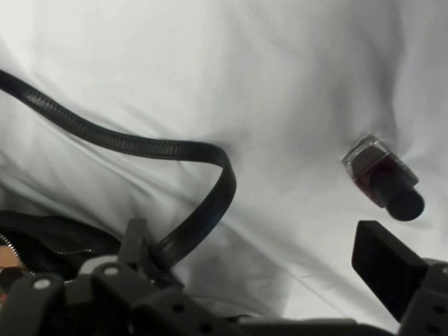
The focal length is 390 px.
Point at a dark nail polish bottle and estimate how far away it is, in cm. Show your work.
Location: (383, 176)
Opposite edges: (369, 198), (404, 163)
Span in the image = √((404 − 369)² + (198 − 163)²) = 49 px
Real span ≈ 2.9 cm
Depth = focal length × real span ÷ span in the image = 390 × 2.9 ÷ 49 = 23.1 cm
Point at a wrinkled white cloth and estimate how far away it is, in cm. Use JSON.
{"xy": [288, 92], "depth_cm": 26.6}
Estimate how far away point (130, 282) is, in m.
0.110
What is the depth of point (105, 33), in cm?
27.8
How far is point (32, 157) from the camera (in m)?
0.321
